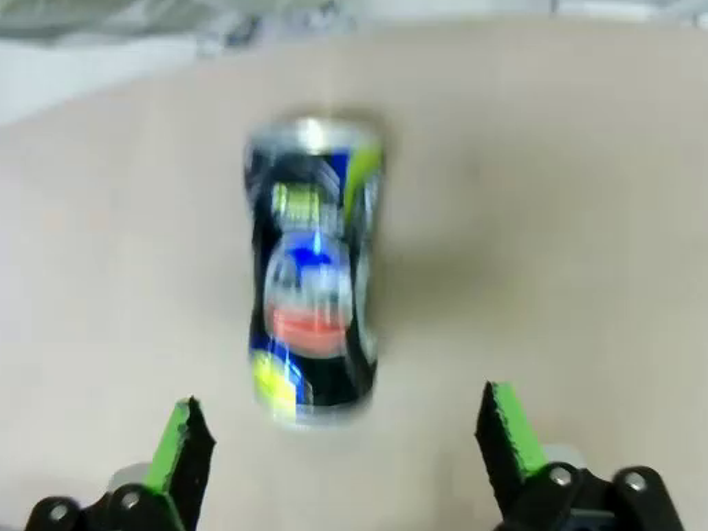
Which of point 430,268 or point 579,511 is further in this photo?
point 430,268

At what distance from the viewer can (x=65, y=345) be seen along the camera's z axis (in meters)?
0.231

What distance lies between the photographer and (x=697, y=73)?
0.164 metres

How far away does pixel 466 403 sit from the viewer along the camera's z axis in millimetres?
210

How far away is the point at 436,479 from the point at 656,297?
13.1cm

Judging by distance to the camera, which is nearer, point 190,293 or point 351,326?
point 351,326

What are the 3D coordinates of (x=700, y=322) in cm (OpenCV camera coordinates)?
(15.6, 2.4, 18.6)

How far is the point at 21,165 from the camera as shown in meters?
0.218

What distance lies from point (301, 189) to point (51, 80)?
45.43 inches

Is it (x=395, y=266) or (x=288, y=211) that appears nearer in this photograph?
(x=288, y=211)

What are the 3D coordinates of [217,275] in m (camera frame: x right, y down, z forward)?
(-0.060, 0.004, 0.216)

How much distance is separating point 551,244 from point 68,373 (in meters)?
0.247

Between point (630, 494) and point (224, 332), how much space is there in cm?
17.9

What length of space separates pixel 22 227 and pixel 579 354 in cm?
27.9

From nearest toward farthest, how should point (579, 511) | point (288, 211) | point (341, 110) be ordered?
point (579, 511), point (288, 211), point (341, 110)

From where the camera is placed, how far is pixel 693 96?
0.167 m

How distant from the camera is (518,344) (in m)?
0.202

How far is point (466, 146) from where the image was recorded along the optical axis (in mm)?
190

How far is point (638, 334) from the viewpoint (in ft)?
0.634

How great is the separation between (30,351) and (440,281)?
0.222 meters

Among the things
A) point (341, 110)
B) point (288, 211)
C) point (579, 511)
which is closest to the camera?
point (579, 511)

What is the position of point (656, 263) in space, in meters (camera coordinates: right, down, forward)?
(0.128, -0.002, 0.186)

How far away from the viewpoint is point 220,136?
205 mm
